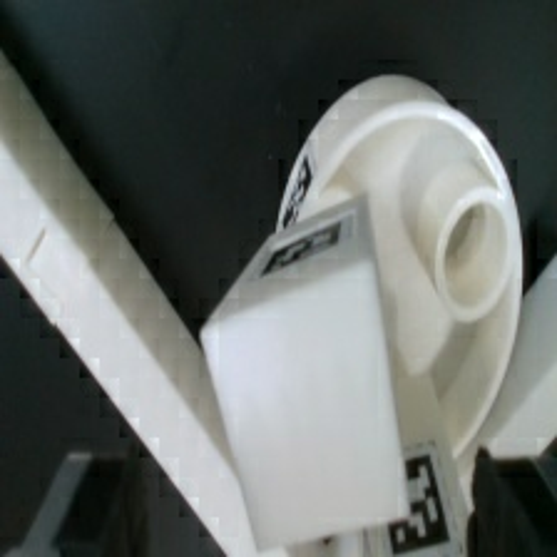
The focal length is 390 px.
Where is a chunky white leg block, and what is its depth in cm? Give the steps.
Pixel: (297, 351)
Edge pixels: (214, 387), (386, 363)
Apparent size = √((386 - 214)² + (387 - 363)²) = 174 px
Actual size ≈ 3.5 cm
Depth = focal length × actual size / apparent size = 390 × 3.5 / 174 = 7.8 cm
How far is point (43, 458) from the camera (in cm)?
20.3
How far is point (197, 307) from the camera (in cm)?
18.8
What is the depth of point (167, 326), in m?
0.176
